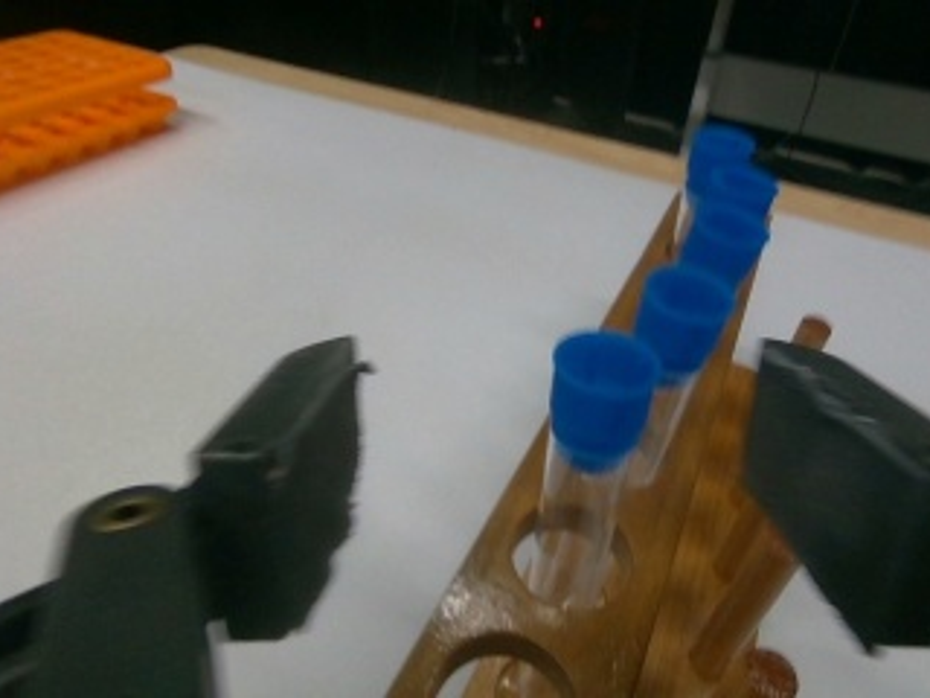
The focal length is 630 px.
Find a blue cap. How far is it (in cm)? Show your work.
Location: (582, 394)
Opposite edges: (598, 473), (607, 333)
Apparent size = √((607 − 598)² + (473 − 333)²) = 140 px
Real size ≈ 2.2 cm
Distance from the camera = focal length × real size ÷ apparent size = 630 × 2.2 ÷ 140 = 9.9 cm
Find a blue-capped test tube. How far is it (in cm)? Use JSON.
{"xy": [690, 298], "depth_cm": 11.5}
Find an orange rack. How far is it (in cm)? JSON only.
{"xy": [1, 109], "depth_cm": 36.6}
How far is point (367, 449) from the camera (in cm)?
24.5
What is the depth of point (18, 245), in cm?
34.2
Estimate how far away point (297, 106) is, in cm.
51.7
